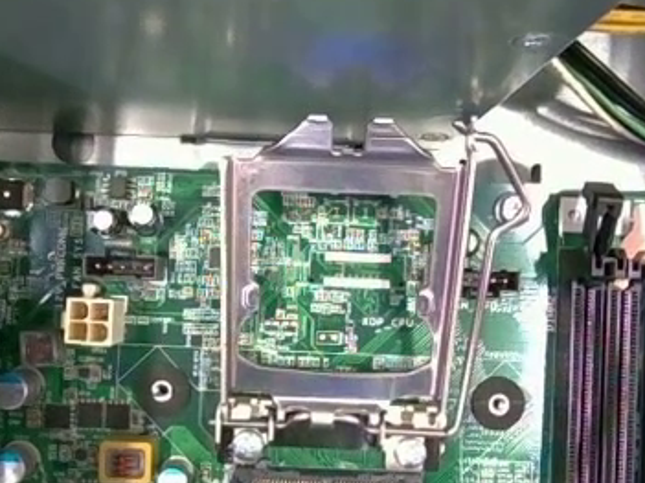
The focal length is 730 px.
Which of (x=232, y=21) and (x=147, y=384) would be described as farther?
(x=147, y=384)

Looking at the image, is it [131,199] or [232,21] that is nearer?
[232,21]

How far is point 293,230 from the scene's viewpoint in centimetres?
16.4

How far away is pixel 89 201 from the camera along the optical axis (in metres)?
0.160

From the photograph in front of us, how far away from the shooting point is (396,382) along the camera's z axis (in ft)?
0.520

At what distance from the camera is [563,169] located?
0.175 m

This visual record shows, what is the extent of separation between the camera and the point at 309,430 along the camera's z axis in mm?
158

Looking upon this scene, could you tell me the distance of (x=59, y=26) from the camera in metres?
0.100

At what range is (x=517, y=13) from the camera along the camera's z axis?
9.1cm

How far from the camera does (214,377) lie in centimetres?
16.0

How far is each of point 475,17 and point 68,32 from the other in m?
0.056

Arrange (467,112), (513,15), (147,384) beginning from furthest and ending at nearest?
(147,384) > (467,112) > (513,15)

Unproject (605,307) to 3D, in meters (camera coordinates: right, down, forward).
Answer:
(0.062, 0.015, 0.163)

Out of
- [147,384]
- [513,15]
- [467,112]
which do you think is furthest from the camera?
[147,384]

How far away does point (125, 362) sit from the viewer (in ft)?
0.523

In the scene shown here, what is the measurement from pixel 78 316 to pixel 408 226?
2.96 inches

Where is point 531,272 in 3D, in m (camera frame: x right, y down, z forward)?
(0.047, 0.007, 0.167)

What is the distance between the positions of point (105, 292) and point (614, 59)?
0.438ft

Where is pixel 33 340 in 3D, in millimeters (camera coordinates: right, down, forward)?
(-64, 22, 157)

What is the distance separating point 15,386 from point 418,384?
0.087m

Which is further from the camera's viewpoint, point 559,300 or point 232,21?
point 559,300

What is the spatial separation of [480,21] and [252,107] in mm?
58
